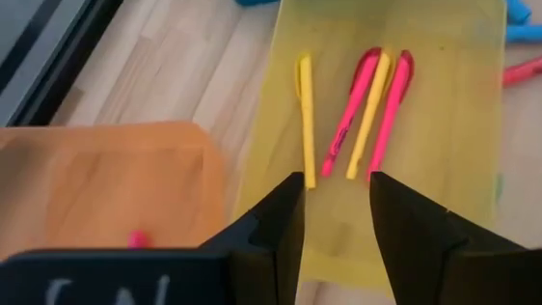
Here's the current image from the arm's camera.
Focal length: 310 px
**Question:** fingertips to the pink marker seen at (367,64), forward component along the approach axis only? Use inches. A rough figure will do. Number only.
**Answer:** 8

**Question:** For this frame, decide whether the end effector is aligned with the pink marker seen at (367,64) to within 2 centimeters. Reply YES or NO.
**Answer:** NO

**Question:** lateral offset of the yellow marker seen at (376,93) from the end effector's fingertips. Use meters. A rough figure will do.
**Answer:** 0.05 right

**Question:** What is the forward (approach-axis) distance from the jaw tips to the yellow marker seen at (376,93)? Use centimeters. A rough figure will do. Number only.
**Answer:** 20

